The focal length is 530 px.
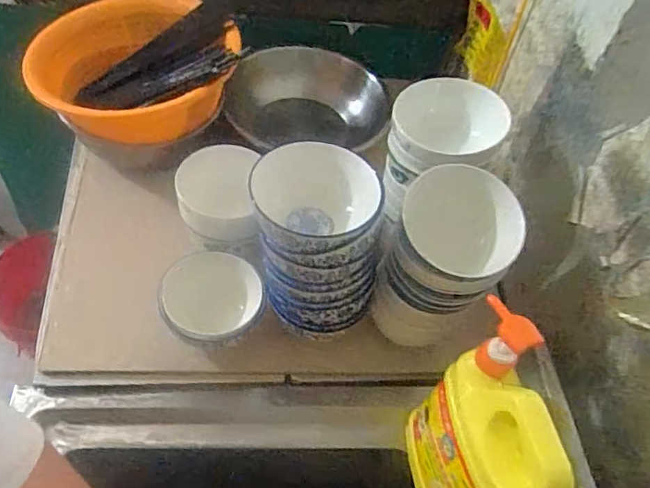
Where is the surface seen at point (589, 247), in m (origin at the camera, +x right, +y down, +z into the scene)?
(0.273, 0.007, 0.582)

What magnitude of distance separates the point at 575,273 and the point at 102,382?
0.56 meters

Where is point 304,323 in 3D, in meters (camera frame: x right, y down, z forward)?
(-0.026, 0.093, 0.601)

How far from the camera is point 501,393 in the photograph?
46.3cm

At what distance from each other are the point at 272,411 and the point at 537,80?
0.54 meters

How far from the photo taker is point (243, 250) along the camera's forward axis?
697 mm

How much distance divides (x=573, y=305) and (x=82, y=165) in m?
0.69

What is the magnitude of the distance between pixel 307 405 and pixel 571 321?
318mm

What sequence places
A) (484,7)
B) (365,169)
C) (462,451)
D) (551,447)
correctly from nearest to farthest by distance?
(551,447)
(462,451)
(365,169)
(484,7)

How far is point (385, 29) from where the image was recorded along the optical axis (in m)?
0.97

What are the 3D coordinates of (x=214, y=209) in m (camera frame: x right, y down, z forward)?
(-0.136, -0.040, 0.637)

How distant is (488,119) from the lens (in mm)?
636

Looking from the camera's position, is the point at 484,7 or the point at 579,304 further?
the point at 484,7

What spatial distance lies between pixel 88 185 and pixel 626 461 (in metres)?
0.75

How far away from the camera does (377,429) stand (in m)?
0.63

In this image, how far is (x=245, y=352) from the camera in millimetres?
648

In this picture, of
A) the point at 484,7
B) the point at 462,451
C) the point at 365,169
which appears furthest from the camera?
the point at 484,7

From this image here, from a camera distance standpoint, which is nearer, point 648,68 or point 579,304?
point 648,68

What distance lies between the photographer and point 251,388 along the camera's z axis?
2.080 ft

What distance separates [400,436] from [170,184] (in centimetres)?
48.0

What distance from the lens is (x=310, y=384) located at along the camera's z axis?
647 mm

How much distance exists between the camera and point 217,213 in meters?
0.64
